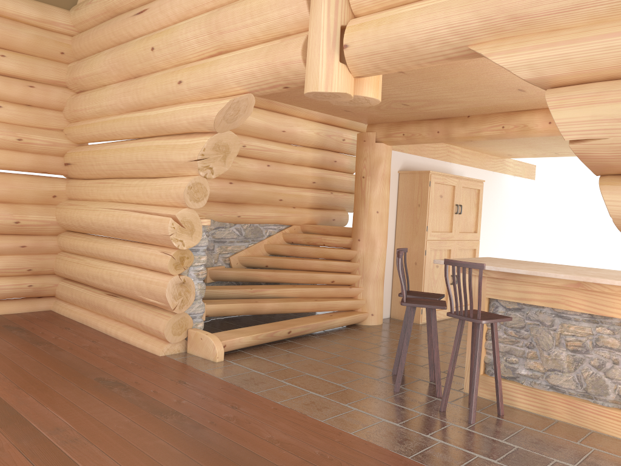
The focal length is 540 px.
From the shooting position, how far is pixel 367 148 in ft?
26.6

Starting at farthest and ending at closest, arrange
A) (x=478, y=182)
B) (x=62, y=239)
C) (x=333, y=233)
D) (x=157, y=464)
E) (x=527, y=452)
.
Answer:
1. (x=478, y=182)
2. (x=333, y=233)
3. (x=62, y=239)
4. (x=527, y=452)
5. (x=157, y=464)

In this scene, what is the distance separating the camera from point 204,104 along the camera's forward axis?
5.45 meters

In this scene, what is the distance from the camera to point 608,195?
2904 millimetres

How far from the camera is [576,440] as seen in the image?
4169 mm

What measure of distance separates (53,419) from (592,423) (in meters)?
4.25

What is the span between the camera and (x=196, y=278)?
6174 mm

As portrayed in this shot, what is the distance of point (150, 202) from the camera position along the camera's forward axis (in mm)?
6377

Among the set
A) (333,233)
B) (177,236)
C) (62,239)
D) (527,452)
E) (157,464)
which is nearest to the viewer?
(157,464)

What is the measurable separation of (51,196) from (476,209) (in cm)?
696

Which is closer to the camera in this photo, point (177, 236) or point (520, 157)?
point (177, 236)

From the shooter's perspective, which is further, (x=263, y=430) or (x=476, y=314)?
(x=476, y=314)

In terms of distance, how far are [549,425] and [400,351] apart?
1605 mm

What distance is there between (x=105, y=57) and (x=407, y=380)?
213 inches

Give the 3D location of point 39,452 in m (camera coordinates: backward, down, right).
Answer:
(-3.48, 1.42, -1.75)

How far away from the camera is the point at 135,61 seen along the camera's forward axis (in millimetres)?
6438

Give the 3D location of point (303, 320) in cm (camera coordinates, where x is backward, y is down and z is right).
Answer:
(-727, 118, -9)

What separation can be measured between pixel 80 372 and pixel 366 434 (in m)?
2.84

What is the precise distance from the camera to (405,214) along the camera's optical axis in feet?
28.4

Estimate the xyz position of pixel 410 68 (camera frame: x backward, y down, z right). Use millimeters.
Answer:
(-3953, -1210, 733)

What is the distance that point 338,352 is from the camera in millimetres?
6444

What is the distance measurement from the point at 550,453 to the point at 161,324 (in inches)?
156

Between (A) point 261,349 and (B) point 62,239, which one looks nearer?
(A) point 261,349
